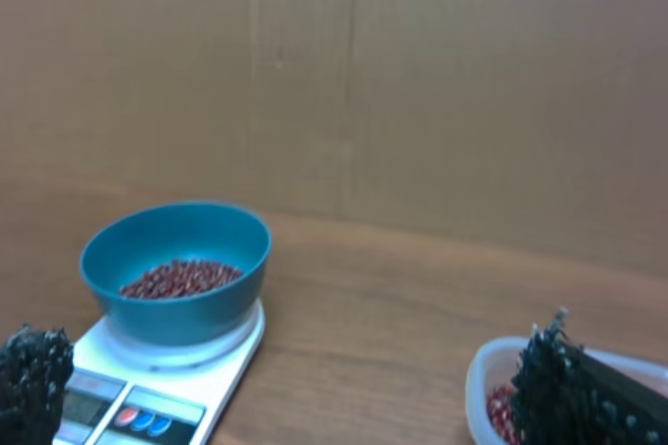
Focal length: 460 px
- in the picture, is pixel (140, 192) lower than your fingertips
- No.
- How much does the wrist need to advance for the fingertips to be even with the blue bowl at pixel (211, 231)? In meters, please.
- 0.360 m.
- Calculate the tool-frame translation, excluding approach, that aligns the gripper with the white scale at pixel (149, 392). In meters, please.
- Left by 0.120 m and down by 0.231 m.
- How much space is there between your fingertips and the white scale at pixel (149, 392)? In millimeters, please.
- 324 mm.
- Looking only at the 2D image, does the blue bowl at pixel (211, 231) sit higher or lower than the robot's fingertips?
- Higher.
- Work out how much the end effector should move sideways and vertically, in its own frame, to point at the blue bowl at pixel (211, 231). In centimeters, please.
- Left by 9.5 cm and down by 17.9 cm.
